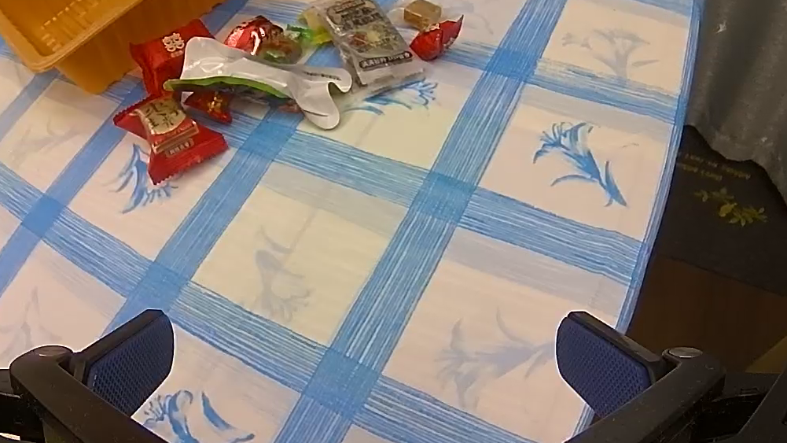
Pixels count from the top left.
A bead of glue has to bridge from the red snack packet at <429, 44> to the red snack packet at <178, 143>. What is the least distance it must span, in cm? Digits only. 13.3
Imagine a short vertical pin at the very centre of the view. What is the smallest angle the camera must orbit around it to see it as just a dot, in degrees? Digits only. 32
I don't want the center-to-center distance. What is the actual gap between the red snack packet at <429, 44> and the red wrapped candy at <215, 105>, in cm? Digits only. 12.4
